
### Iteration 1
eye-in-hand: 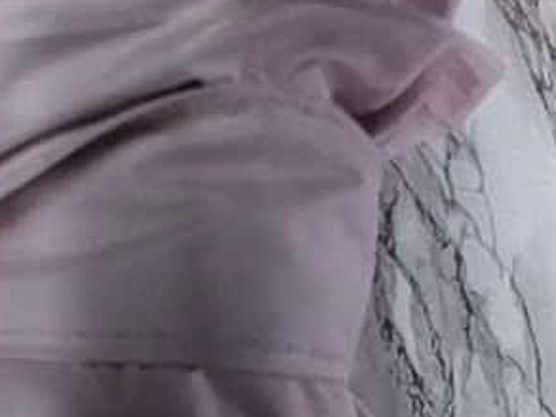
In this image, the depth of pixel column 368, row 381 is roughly thirteen centimetres.
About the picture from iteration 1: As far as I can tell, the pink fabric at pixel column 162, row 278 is nine centimetres from the camera.

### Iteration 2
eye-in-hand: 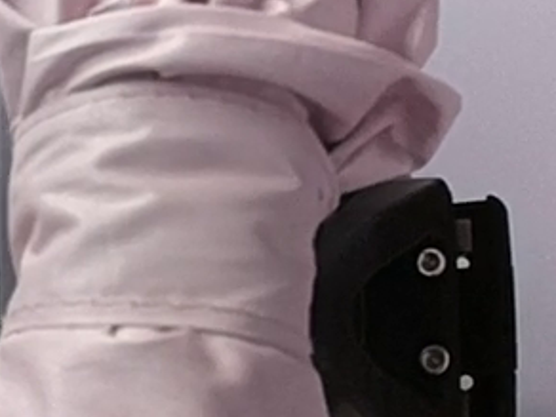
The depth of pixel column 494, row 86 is seventy-one centimetres.
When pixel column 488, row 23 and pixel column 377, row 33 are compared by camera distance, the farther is pixel column 488, row 23.
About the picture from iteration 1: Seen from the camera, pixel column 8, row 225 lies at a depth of eight centimetres.
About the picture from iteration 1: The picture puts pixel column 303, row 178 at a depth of ten centimetres.
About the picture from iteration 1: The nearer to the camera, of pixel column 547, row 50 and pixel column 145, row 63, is pixel column 145, row 63.
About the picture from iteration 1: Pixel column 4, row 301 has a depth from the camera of eight centimetres.
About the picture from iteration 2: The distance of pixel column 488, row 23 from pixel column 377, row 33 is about sixty centimetres.
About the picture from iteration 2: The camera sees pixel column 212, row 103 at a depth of twelve centimetres.
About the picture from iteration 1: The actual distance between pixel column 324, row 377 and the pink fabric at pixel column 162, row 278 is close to three centimetres.
